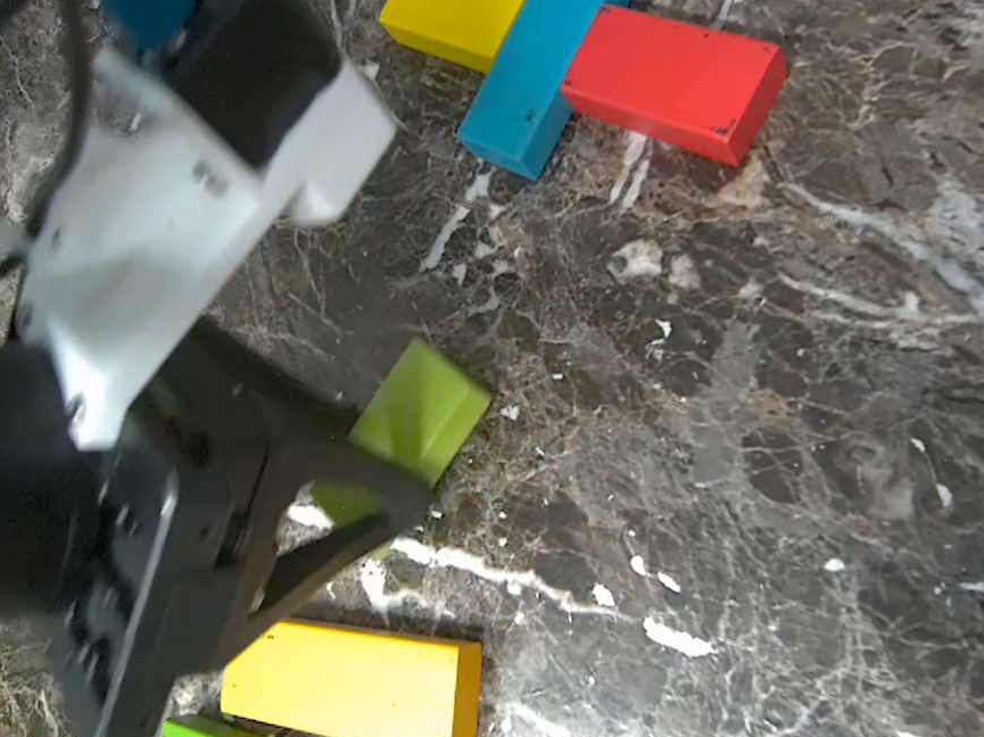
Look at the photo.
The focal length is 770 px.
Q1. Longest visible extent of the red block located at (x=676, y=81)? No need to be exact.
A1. approximately 6 cm

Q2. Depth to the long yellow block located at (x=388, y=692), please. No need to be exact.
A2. approximately 23 cm

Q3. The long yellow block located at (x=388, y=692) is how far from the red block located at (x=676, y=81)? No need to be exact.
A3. approximately 19 cm

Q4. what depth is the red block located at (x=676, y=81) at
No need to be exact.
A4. approximately 22 cm

